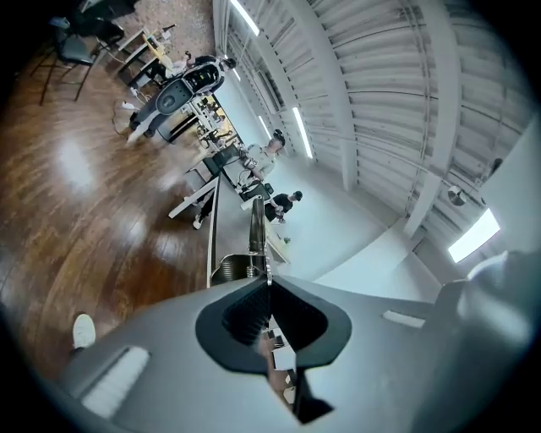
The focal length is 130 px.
Q: Find how much deeper the spot at [323, 151] is than the spot at [302, 98] in this image. Give it in m.
A: 0.81
Q: Which of the two, the spot at [319, 228] or the spot at [216, 164], is further from the camera?
A: spot at [319, 228]
Q: Work out how far the spot at [277, 189] is from the camera's viewpoint. Give it in m.
A: 4.36
